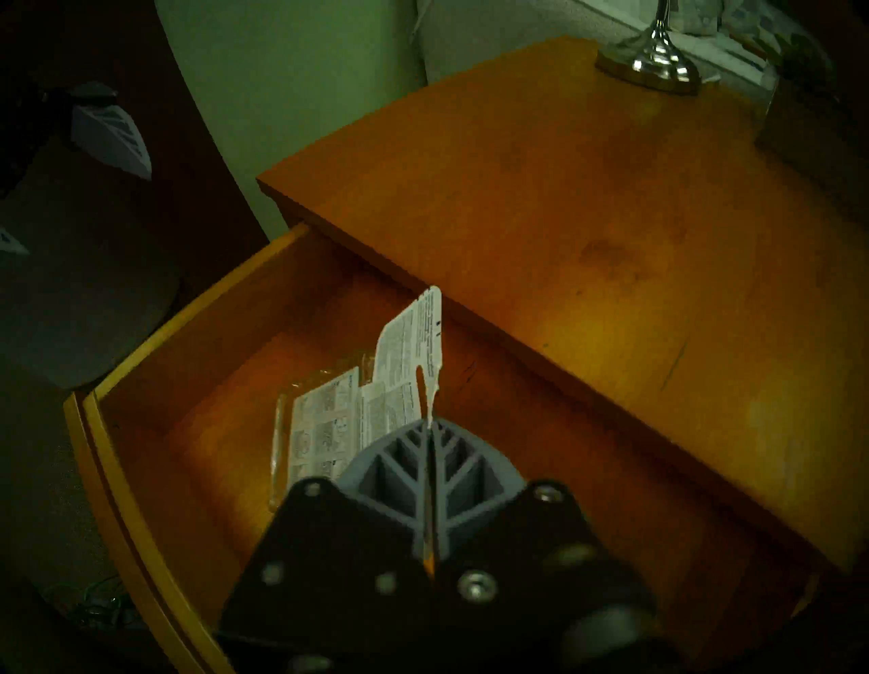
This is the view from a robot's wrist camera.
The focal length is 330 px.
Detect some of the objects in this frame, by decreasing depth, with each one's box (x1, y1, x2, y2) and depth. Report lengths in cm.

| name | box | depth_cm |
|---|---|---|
| silver metal lamp | [596, 0, 701, 94] | 32.9 |
| open wooden drawer | [65, 224, 811, 673] | 25.0 |
| clear plastic package | [269, 350, 374, 512] | 23.3 |

